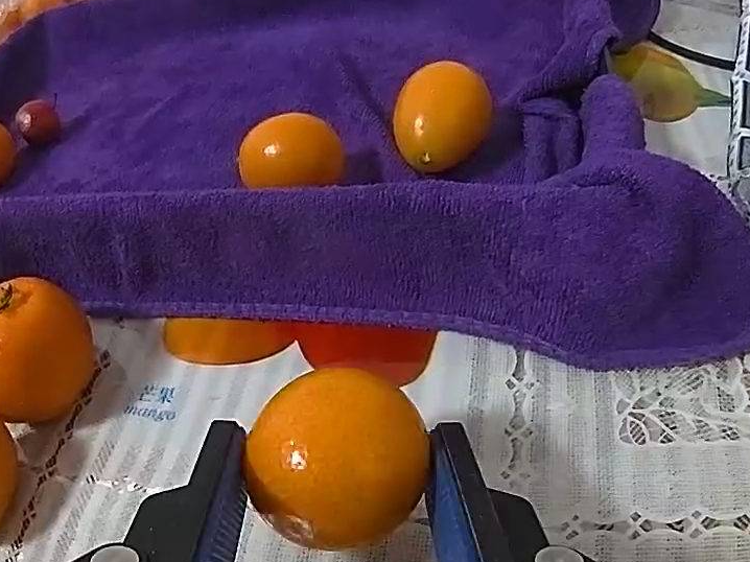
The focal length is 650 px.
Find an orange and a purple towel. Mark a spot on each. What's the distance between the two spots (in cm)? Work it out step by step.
Orange: at (337, 449), depth ≈ 10.5 cm
Purple towel: at (582, 247), depth ≈ 14.1 cm
Gap across the image ≈ 6.7 cm
Depth gap = 14.1 - 10.5 = 3.6 cm
Total distance = sqrt(gap across the image^2 + depth gap^2) = sqrt(6.7^2 + 3.6^2) = 7.6 cm
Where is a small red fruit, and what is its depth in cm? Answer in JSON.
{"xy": [37, 119], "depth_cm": 28.4}
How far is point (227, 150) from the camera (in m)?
0.249
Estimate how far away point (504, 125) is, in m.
0.217
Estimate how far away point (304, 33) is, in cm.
31.4
